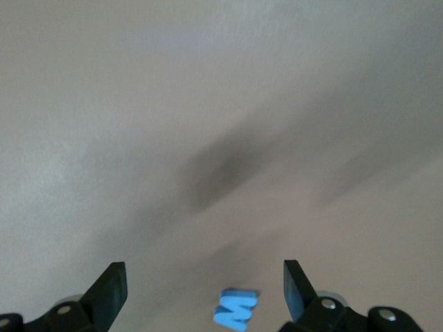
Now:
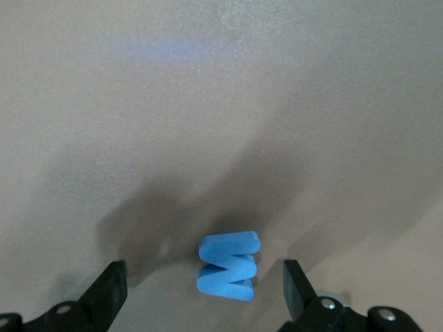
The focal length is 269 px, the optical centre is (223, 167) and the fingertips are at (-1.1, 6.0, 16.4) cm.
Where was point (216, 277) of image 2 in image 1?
[226, 315]
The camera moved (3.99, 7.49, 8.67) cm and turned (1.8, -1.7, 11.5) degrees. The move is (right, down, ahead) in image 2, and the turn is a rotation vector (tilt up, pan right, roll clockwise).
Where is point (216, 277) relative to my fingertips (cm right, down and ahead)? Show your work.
Match in image 1: (226, 315)
Lens distortion: small
With the camera's turn undone = (226, 315) rotated by (-1.8, 1.7, -11.5) degrees = (265, 322)
Shift in x = 265 - 216 = 49 px
Pixels from centre = 265 - 223 = 42 px
Depth = (focal length * move right - pixels from centre * move ahead) / shift = (269 * 3.99 - 42 * 8.67) / 49 = (1073.31 - 364.14) / 49 = 709.17 / 49 = 14.5 cm
Right of the camera = (x - centre x) * depth / focal length = (216 - 223) * 14.5 / 269 = -0.4 cm
Down from the camera = (y - centre y) * depth / focal length = (277 - 167) * 14.5 / 269 = 5.9 cm
Offset = (right, down, depth) - fingertips = (-0.4, 5.9, 14.5) - (-1.1, 6.0, 16.4) = (0.7, -0.1, -1.9) cm
Between the fingers? yes
